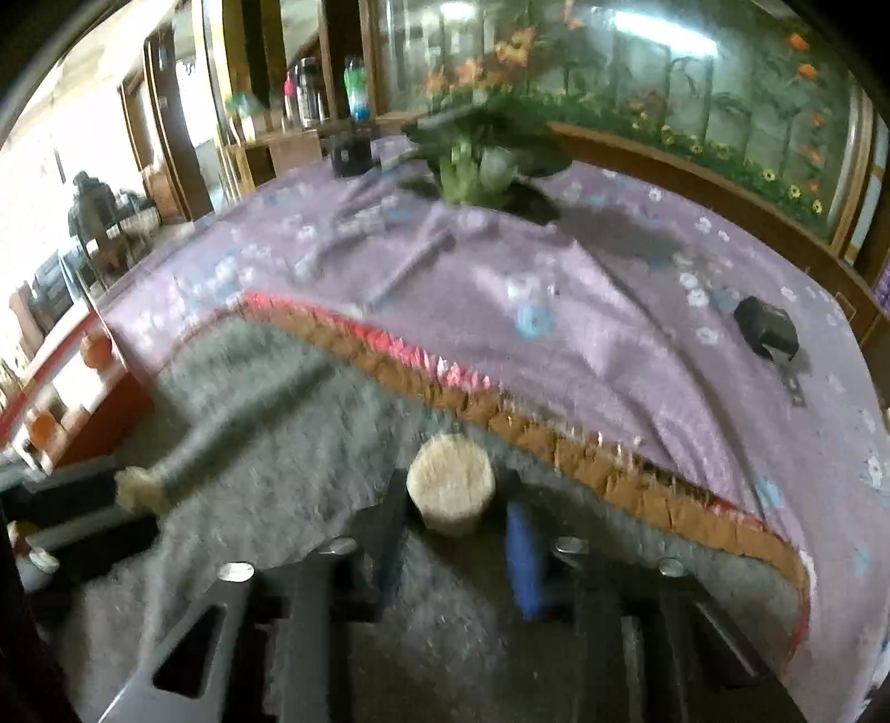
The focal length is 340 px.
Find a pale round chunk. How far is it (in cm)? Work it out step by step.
Location: (449, 475)
Edge pixels: (412, 462), (486, 505)
Span in pixels = sqrt((486 - 412)^2 + (505 - 462)^2) = 86 px
Physical span: about 2.7 cm
Depth = focal length * physical span / span in pixels = 340 * 2.7 / 86 = 10.7 cm
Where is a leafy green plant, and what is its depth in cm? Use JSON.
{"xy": [480, 147], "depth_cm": 22.9}
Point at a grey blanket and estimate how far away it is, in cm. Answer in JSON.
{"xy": [270, 437], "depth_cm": 14.1}
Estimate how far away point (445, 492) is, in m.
0.102
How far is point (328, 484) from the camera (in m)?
0.128
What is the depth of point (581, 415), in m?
0.140
